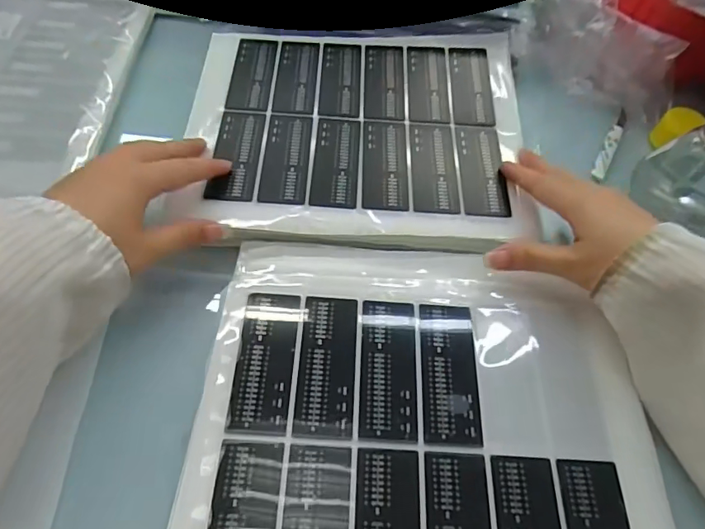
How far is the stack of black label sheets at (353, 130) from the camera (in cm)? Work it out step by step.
Opposite edges: (166, 207), (537, 209)
True size across the line of sight ≈ 30.7 cm
Size in the image = √((537 − 166)² + (209 − 207)²) = 371 px
Focal length ≈ 500 px
Distance = focal length × true size / size in the image = 500 × 30.7 / 371 = 41.4 cm
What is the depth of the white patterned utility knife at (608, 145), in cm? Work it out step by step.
Opposite edges: (624, 109), (595, 181)
True size across the line of sight ≈ 7.3 cm
Size in the image = √((624 − 595)² + (181 − 109)²) = 78 px
Distance = focal length × true size / size in the image = 500 × 7.3 / 78 = 46.8 cm
